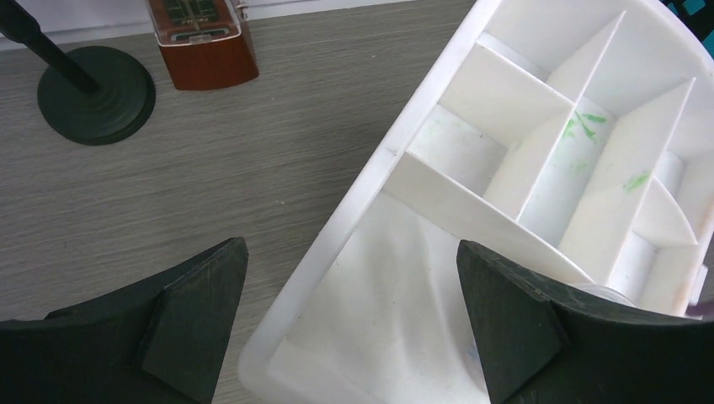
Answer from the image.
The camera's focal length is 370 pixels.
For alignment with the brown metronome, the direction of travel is left.
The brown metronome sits 34 cm from the camera.
